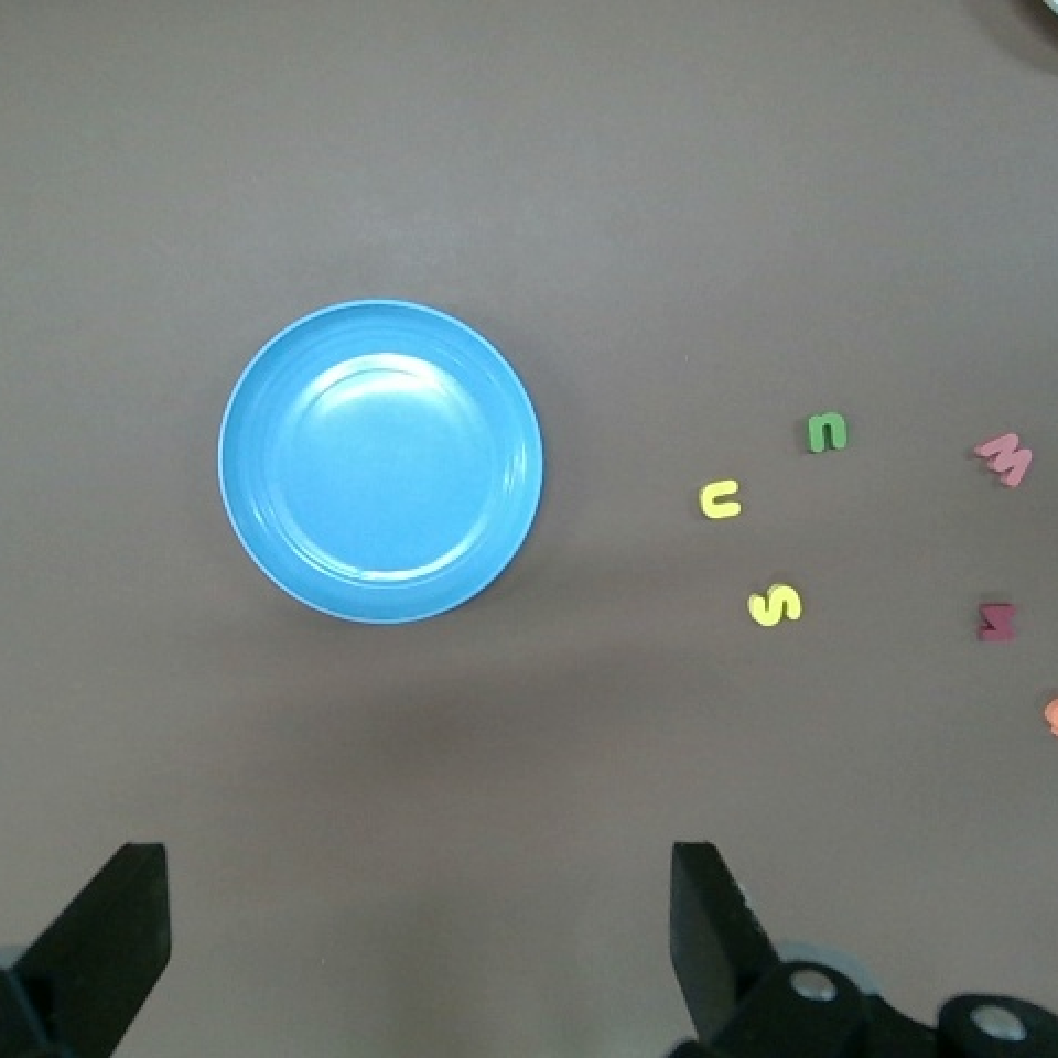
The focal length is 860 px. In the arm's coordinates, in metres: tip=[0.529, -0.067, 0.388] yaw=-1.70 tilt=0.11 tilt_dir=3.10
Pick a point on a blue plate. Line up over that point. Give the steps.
Blue plate: at (378, 435)
Spot straight below the gripper: (454, 520)
Offset right in the picture ≈ -0.047 m
Offset up in the picture ≈ 0.054 m
Picture right, in the arm's axes = (cos(yaw), sin(yaw)) = (cos(-1.70), sin(-1.70)) = (-0.129, -0.992)
Picture up, in the arm's axes = (-sin(yaw), cos(yaw)) = (0.992, -0.129)
Move = offset right · picture right + offset up · picture up = -0.047 · (-0.129, -0.992) + 0.054 · (0.992, -0.129) = (0.060, 0.040) m
Target = tip + move = (0.529, -0.067) + (0.060, 0.040) = (0.589, -0.027) m
Distance to move = √(0.060² + 0.040²) = 0.072 m
Already lined up (within 0.02 m)? 0.072 ≥ 0.02, so no
